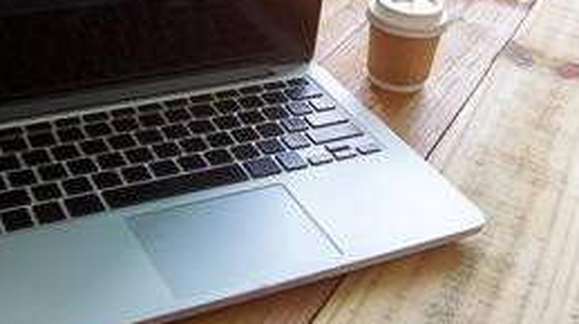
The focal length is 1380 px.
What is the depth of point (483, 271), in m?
0.877
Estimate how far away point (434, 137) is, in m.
1.004
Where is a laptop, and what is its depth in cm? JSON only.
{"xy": [128, 61], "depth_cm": 96.1}
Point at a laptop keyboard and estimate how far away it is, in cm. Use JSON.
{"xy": [141, 155], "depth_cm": 91.3}
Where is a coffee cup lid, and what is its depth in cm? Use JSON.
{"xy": [407, 12], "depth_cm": 101.9}
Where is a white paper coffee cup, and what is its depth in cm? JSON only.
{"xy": [403, 36], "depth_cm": 101.8}
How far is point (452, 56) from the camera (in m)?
1.114
